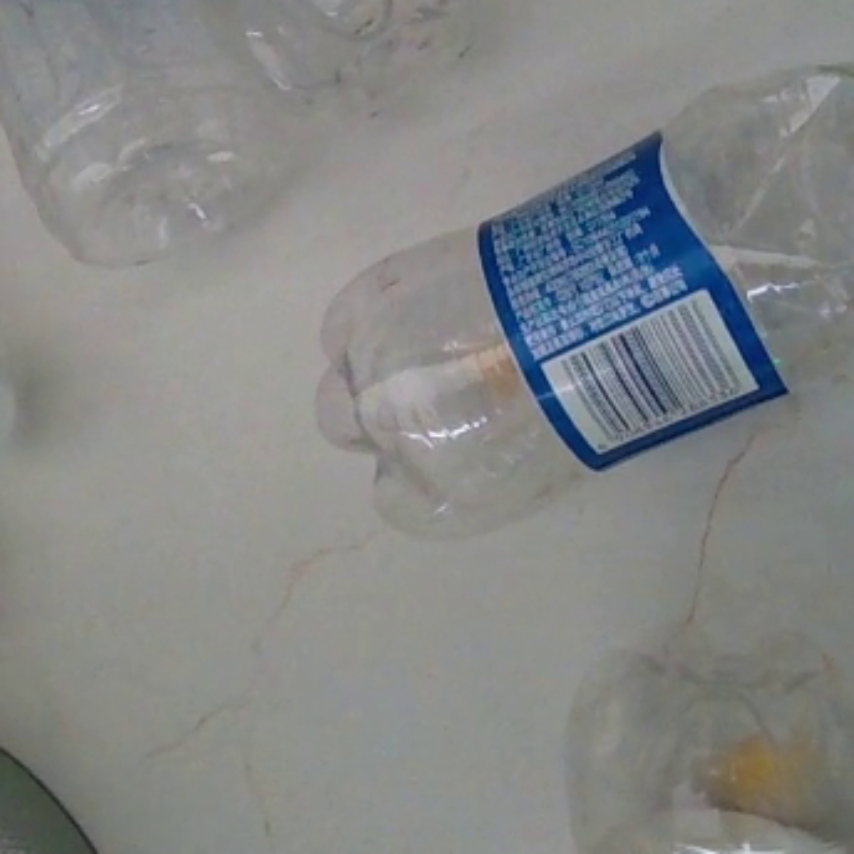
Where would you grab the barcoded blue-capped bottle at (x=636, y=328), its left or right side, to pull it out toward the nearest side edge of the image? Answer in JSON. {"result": "right"}
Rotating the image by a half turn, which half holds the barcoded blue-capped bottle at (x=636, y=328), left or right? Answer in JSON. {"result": "left"}
